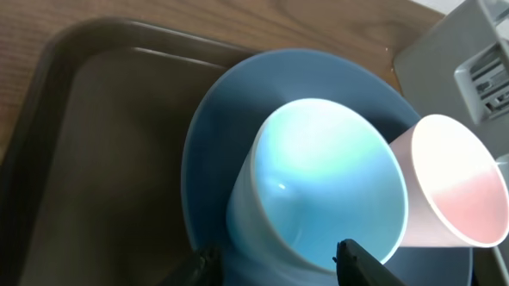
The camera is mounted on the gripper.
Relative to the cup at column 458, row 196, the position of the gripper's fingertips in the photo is lower.
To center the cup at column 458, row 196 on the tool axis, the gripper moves 0.114 m to the right and 0.028 m down.
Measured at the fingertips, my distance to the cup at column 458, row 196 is 0.140 m.
